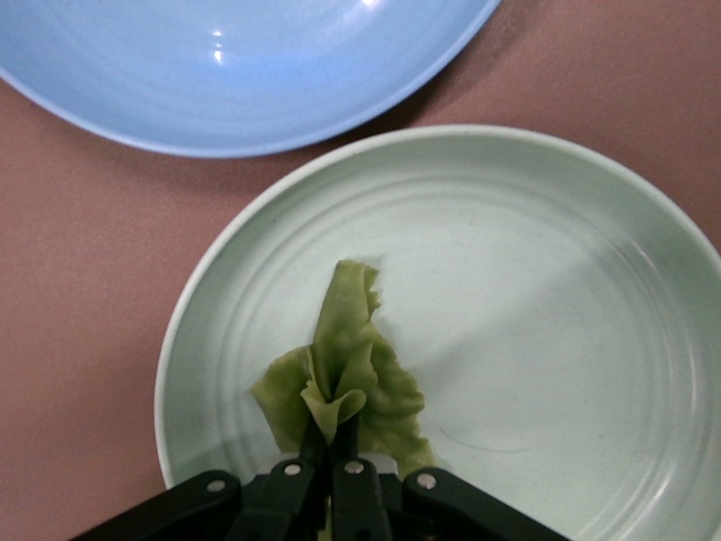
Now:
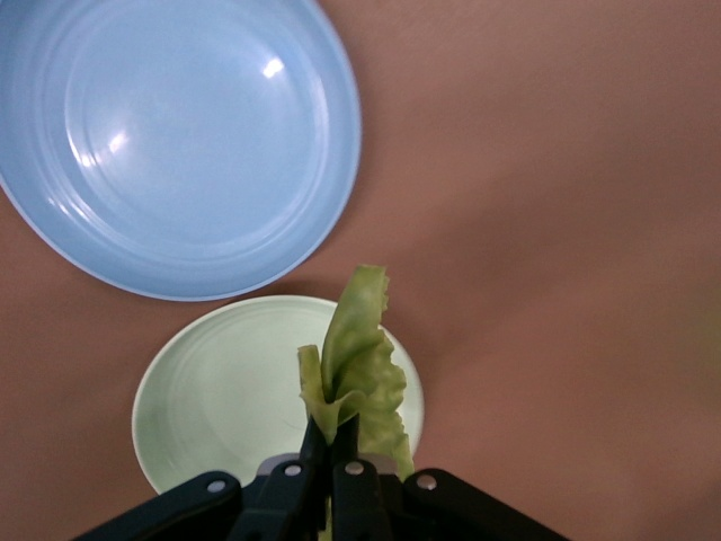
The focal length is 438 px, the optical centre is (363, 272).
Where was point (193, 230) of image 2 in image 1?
[248, 45]
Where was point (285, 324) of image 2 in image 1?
[431, 221]
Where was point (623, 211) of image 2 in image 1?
out of view
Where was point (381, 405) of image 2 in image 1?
moved
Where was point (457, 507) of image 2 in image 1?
on the gripper
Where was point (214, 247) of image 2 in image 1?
[288, 73]
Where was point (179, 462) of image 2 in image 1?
hidden
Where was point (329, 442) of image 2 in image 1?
on the gripper
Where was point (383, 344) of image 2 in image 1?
moved
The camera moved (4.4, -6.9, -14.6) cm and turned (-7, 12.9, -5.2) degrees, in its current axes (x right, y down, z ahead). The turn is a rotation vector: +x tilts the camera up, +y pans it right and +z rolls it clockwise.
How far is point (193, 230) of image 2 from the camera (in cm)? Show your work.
Same point in image 1: (248, 45)
Lens distortion: small
Corrected for the turn = (248, 45) rotated by (7, -12.9, 5.2) degrees = (148, -70)
Disparity in y = -70 - 230 = -300 px
Pixels from centre = -70 - 272 = -342 px
Depth = (focal length * move down - pixels from centre * move ahead) / disparity = (438 * (-6.9) - (-342) * (-14.6)) / (-300) = (-3022.2 - 4993.2) / (-300) = -8015.4 / (-300) = 26.7 cm
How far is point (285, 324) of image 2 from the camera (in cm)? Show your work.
Same point in image 1: (431, 221)
Lens distortion: small
Corrected for the turn = (431, 221) rotated by (7, -12.9, 5.2) degrees = (339, 168)
Disparity in y = 168 - 324 = -156 px
Pixels from centre = 168 - 272 = -104 px
Depth = (focal length * move down - pixels from centre * move ahead) / disparity = (438 * (-6.9) - (-104) * (-14.6)) / (-156) = (-3022.2 - 1518.4) / (-156) = -4540.6 / (-156) = 29.1 cm
